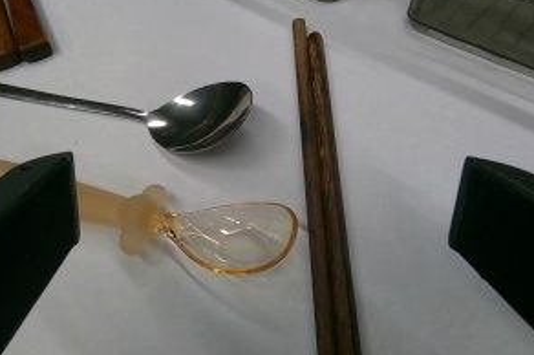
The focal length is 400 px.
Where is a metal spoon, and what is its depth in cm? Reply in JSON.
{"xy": [194, 121], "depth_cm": 15.6}
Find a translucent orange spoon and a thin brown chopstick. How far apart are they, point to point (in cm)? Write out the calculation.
Translucent orange spoon: at (234, 238), depth: about 13.6 cm
Thin brown chopstick: at (337, 333), depth: about 11.4 cm
Offset across the image: about 3.6 cm
Depth offset = 13.6 - 11.4 = 2.2 cm
Total distance = sqrt(offset across the image^2 + depth offset^2) = sqrt(3.6^2 + 2.2^2) = 4.2 cm
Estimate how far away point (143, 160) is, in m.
0.163
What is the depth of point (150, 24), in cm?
22.3
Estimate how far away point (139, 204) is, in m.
0.137
